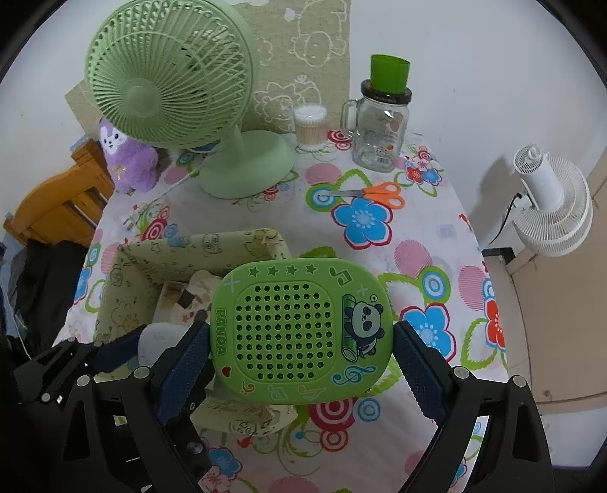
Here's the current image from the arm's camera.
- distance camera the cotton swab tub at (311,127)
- 0.340 m
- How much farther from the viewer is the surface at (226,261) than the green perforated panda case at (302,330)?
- 0.108 m
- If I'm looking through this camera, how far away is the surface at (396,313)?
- 0.245 m
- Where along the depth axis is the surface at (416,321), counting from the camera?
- 0.239 m
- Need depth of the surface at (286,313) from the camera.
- 0.109 m
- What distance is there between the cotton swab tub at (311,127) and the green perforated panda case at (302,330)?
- 0.343 m
